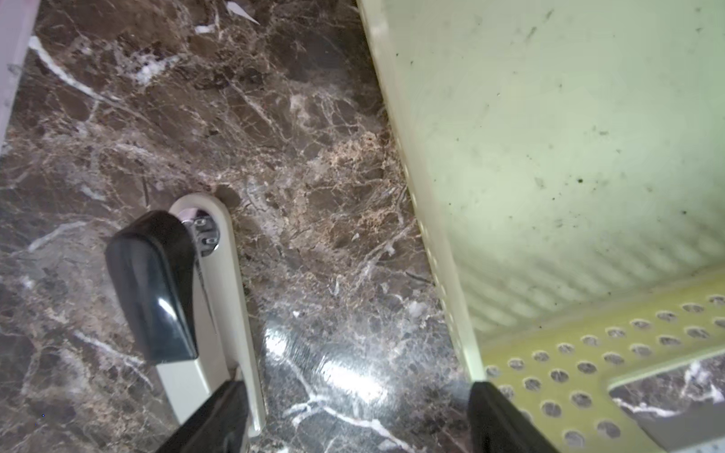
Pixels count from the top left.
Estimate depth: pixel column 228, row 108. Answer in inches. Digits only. 6.9
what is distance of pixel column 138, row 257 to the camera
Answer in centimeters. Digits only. 12.7
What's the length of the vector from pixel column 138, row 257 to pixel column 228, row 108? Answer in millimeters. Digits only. 92
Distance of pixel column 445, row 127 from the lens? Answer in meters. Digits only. 0.178
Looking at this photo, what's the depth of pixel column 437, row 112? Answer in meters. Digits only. 0.177
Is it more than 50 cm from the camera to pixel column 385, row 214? no
